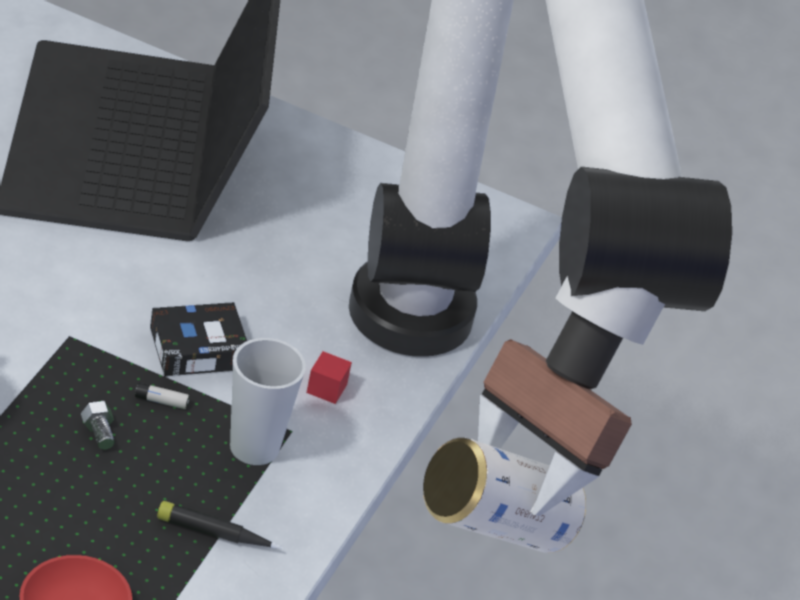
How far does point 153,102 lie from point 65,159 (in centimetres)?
14.7

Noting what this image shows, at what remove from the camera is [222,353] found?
208.3 centimetres

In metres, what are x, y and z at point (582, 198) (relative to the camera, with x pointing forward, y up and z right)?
(1.589, 0.076, 0.136)

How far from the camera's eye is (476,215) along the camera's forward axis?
2105 mm

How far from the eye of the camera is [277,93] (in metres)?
3.808

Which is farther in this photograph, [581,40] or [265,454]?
[265,454]

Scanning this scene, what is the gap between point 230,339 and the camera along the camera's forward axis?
2.097 m

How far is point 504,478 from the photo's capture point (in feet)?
5.238

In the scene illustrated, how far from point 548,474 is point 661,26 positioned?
8.843 feet

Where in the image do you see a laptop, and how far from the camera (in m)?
[137, 132], 2.341 m

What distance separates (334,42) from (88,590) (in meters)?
2.221

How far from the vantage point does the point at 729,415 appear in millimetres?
3374

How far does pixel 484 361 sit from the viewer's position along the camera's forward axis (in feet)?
11.061

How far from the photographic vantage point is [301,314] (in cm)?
218.5

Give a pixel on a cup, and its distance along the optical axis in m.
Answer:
(263, 397), 1.945 m

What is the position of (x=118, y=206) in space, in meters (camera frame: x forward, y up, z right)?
(2.243, 0.098, -0.296)

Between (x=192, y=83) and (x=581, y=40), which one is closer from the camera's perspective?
(x=581, y=40)

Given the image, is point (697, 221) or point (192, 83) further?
point (192, 83)

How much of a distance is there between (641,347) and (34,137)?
1.419m
